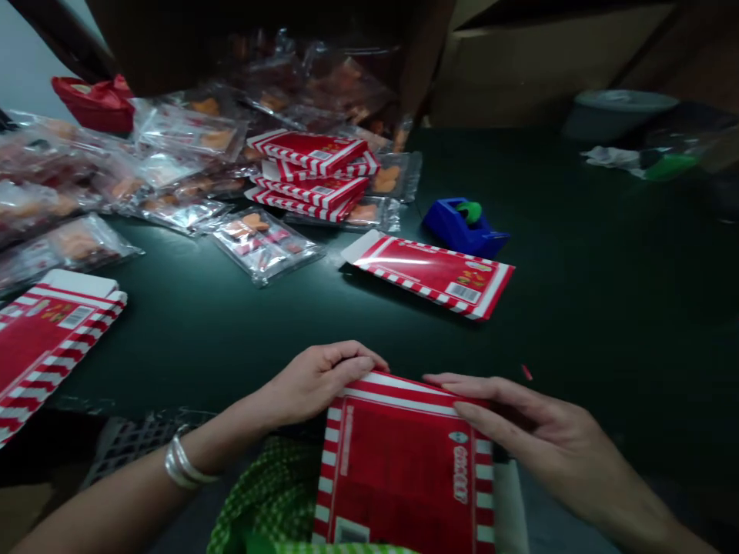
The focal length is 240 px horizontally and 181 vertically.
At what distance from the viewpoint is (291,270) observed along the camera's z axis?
1.284 feet

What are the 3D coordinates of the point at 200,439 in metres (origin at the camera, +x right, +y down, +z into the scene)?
(-0.129, 0.169, 0.162)

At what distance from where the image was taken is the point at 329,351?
22.3 cm

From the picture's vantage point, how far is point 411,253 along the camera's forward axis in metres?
0.434

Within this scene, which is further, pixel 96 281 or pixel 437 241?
pixel 437 241

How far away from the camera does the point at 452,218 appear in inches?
18.86

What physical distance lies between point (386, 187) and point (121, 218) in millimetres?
598

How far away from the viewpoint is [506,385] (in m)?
0.221

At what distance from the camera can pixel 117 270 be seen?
0.359 m

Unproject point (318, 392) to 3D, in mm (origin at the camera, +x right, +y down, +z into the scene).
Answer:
(-41, 123, 192)

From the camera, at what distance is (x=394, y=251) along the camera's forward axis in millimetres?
431

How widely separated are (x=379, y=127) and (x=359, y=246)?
583mm

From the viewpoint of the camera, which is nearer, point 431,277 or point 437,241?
point 431,277

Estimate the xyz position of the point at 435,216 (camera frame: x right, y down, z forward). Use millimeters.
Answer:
(118, -151, 508)

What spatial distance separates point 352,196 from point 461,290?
0.307m

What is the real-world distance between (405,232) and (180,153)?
570 millimetres

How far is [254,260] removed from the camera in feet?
1.295

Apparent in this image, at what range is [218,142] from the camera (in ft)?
1.487

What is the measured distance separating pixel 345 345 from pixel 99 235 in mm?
498

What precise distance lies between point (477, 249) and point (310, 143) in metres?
0.418
